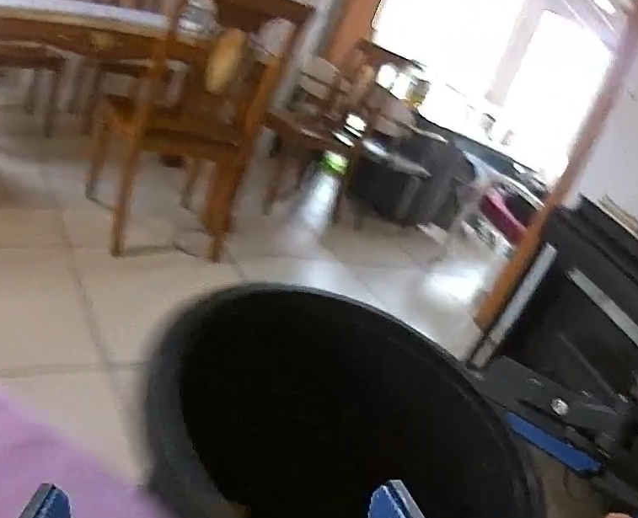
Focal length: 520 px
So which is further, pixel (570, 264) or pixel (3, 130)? Pixel (3, 130) is farther.
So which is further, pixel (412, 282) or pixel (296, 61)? Pixel (296, 61) is farther.
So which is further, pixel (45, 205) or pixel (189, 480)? Pixel (45, 205) is farther.
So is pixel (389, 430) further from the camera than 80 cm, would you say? no
